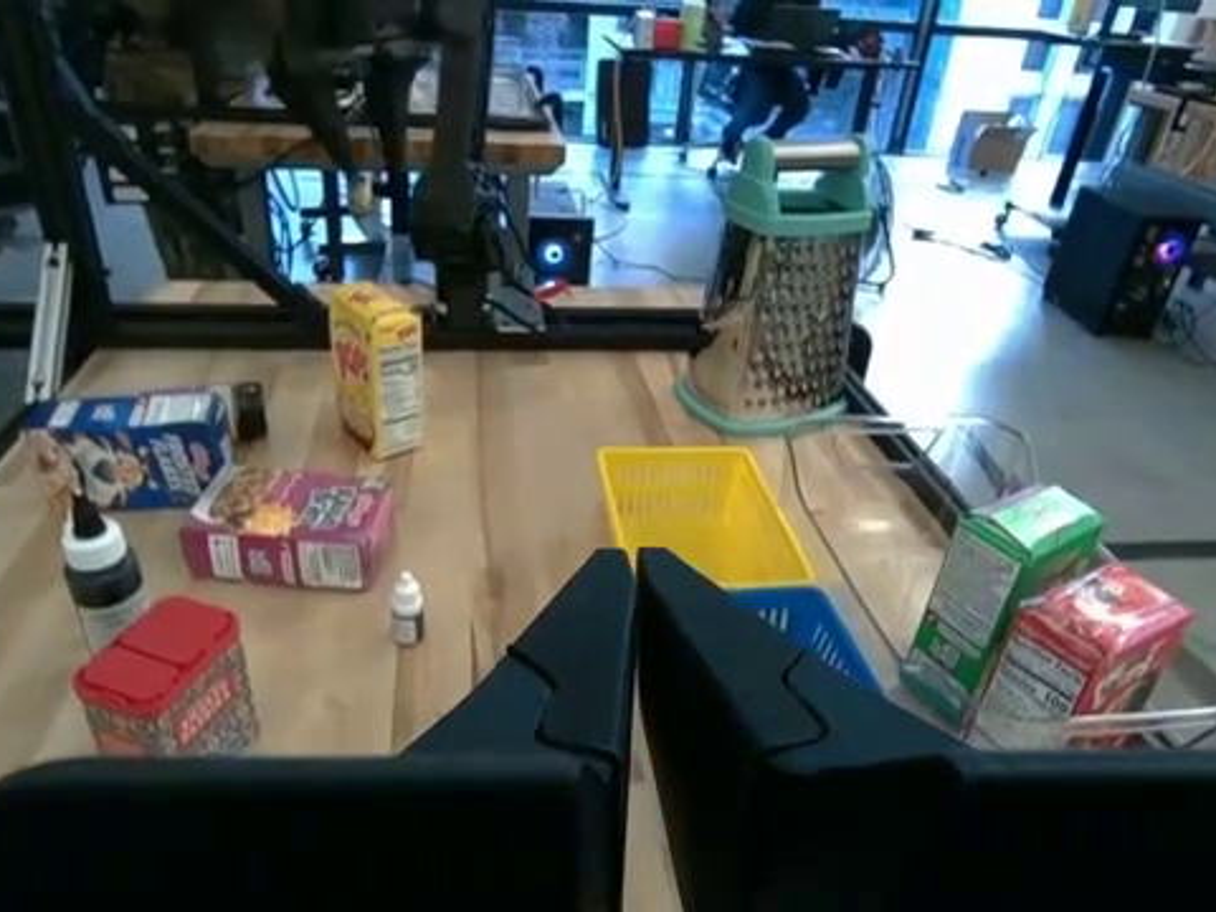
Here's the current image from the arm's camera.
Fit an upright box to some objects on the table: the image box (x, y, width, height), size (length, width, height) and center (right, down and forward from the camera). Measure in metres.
1. red spice container: [73, 595, 185, 162]; [0.066, 0.044, 0.081]; [-0.205, 0.125, 0.379] m
2. small white dropper bottle: [390, 570, 33, 76]; [0.016, 0.013, 0.039]; [-0.118, 0.094, 0.481] m

